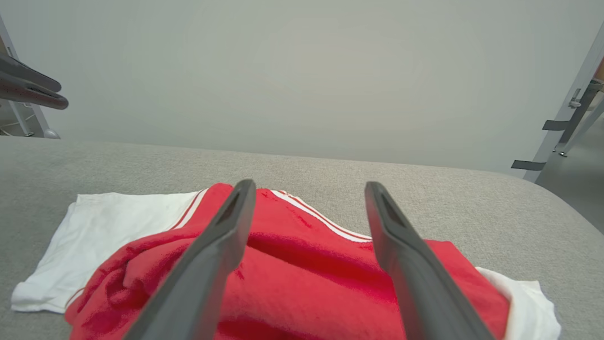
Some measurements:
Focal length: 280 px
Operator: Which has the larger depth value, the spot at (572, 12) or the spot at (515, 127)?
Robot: the spot at (515, 127)
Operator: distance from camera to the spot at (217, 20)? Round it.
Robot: 50 centimetres
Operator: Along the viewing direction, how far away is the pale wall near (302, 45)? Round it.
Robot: 50 centimetres
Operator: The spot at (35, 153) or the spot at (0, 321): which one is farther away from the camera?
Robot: the spot at (35, 153)
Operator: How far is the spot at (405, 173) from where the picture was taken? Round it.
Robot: 39 centimetres
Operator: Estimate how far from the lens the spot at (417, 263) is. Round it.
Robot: 7 centimetres
